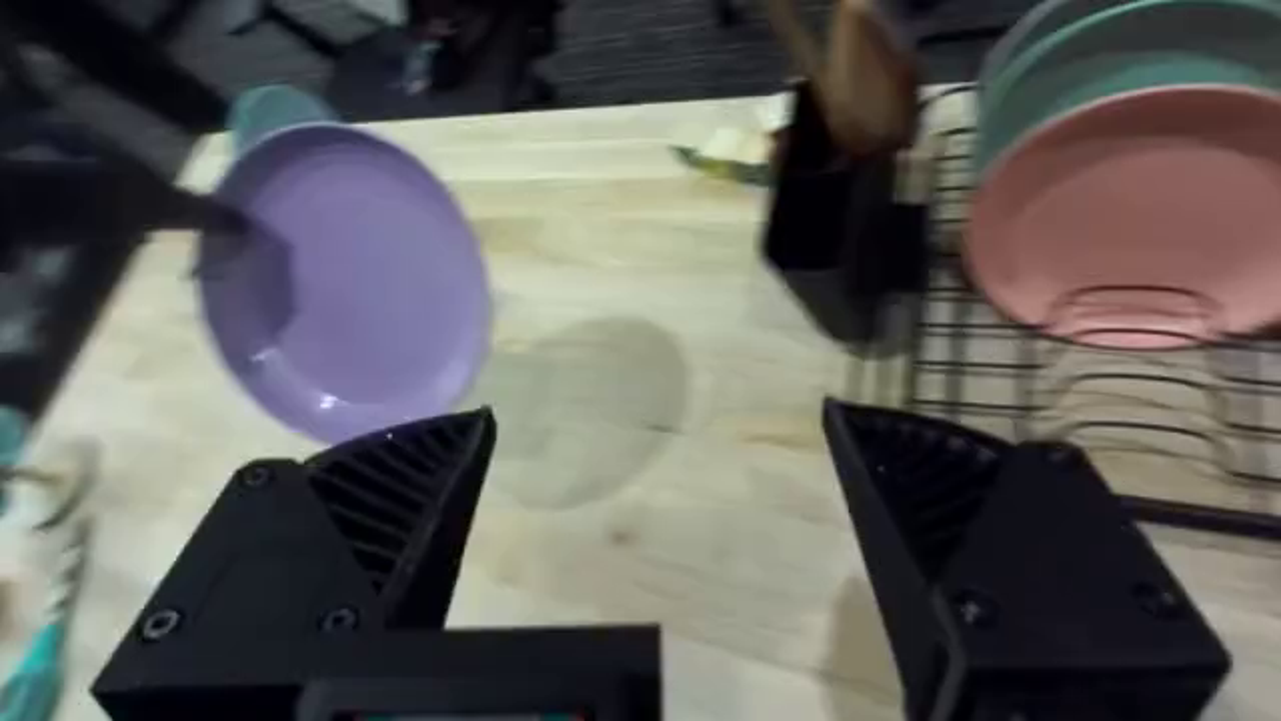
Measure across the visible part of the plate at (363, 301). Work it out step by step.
Real size ≈ 16.6 cm
Edge pixels: (258, 401), (408, 152)
Apparent size = sqrt((408 - 258)^2 + (401 - 152)^2) = 291 px
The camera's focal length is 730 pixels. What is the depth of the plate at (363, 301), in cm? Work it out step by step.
Depth = focal length * real size / apparent size = 730 * 16.6 / 291 = 41.6 cm
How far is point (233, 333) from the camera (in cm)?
41.3
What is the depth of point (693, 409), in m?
0.541
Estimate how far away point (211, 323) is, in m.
0.409
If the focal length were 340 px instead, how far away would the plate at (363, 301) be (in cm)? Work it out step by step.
Depth = focal length * real size / apparent size = 340 * 16.6 / 291 = 19.4 cm
